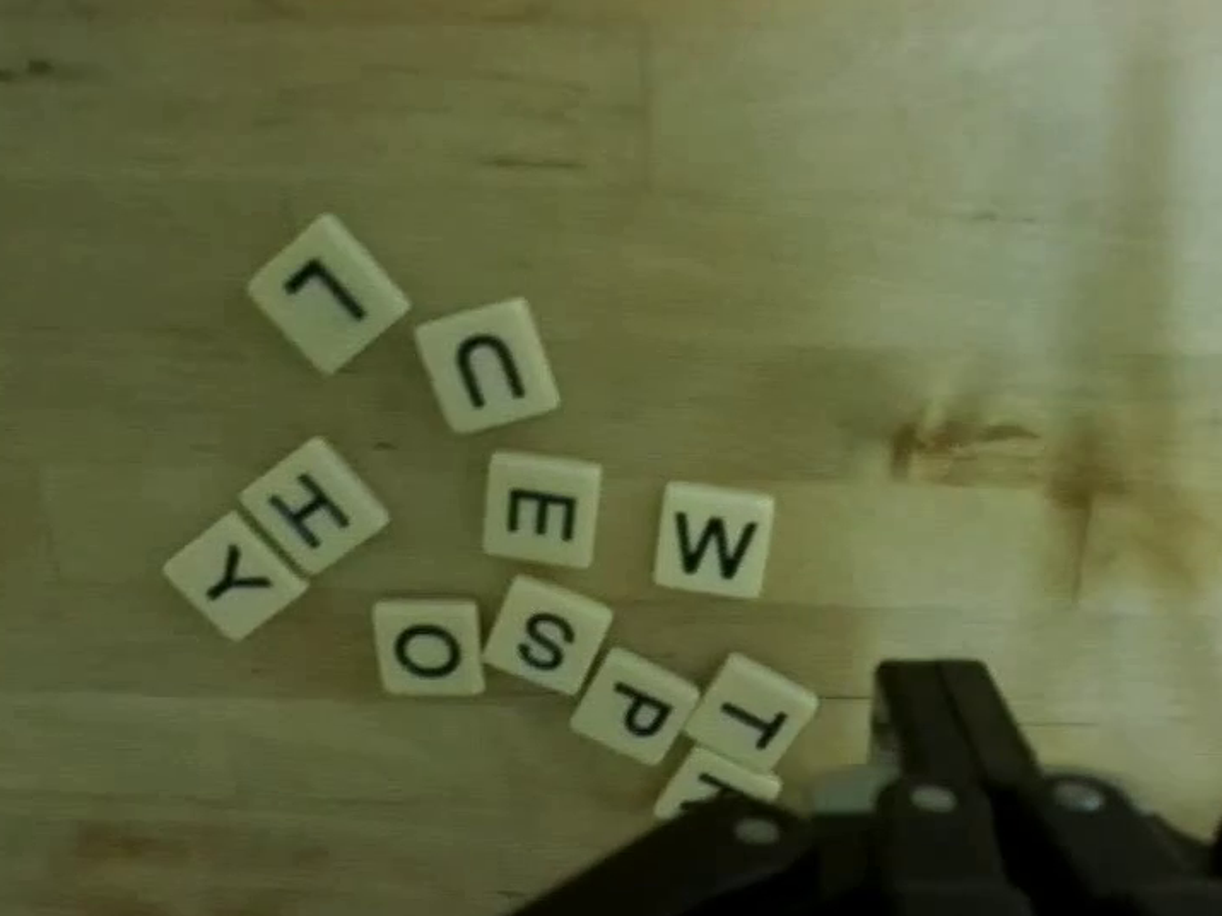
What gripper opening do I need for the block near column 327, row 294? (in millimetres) 19
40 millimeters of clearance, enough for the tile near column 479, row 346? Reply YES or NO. YES
